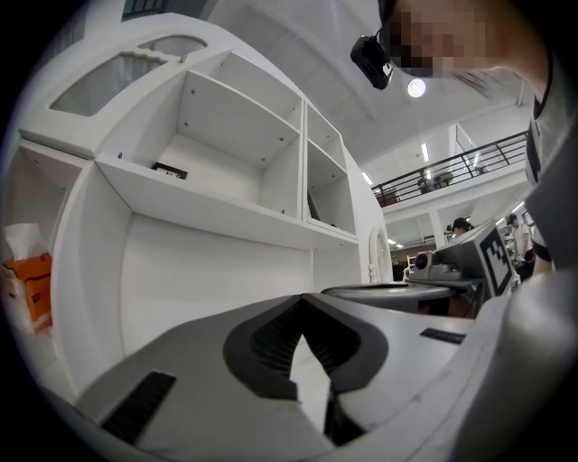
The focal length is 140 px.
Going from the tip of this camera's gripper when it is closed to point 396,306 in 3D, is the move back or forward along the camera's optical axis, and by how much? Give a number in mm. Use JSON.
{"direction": "back", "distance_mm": 40}

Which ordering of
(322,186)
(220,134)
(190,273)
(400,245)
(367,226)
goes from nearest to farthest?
(190,273) < (220,134) < (322,186) < (367,226) < (400,245)

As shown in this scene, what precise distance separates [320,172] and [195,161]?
49.0cm

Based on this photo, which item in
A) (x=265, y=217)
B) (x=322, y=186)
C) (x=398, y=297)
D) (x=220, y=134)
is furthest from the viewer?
(x=322, y=186)

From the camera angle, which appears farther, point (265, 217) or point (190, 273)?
point (190, 273)

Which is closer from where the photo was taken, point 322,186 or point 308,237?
point 308,237

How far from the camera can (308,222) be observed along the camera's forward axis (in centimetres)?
31.8

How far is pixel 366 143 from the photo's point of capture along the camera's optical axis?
12.804 ft

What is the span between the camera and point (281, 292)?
49.1 cm

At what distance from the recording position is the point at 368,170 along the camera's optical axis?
14.758 ft

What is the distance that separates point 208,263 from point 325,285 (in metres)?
0.449

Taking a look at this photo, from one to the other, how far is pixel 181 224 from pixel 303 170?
374 millimetres

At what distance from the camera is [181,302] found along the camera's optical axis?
0.280m

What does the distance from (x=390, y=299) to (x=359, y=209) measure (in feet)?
4.320

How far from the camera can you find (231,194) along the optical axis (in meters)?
0.449

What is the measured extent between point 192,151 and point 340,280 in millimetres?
725

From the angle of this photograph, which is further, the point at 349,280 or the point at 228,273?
the point at 349,280

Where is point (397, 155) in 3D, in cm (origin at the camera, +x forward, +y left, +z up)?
(360.8, -345.4, 242.8)

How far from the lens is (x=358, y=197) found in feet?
4.264

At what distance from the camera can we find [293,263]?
0.561 metres

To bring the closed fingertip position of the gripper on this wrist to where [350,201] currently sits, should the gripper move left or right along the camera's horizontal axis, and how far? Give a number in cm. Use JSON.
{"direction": "right", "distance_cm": 21.9}

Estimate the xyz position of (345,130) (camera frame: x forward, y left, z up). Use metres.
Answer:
(4.055, -1.790, 3.456)

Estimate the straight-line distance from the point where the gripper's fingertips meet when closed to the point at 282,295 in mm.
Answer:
436

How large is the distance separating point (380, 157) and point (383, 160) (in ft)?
0.557

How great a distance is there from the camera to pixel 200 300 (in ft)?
1.035

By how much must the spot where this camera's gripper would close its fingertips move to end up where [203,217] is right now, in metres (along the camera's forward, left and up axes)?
(0.156, 0.208, 0.077)

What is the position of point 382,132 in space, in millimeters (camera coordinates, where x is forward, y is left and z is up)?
(3395, -2819, 3085)
